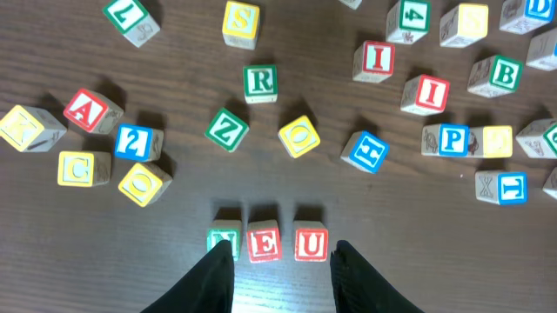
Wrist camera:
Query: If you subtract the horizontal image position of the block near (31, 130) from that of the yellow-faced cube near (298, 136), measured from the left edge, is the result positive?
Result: yes
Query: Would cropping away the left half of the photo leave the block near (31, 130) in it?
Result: no
